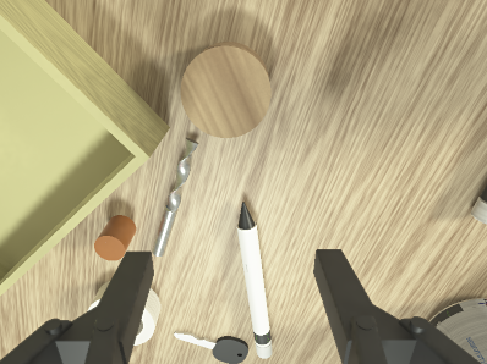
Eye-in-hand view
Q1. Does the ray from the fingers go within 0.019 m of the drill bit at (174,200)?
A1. Nope.

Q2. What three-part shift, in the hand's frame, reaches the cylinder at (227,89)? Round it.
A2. The cylinder at (227,89) is 0.00 m left, 0.05 m up and 0.06 m forward.

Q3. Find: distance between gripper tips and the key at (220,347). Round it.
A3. Roughly 0.17 m.

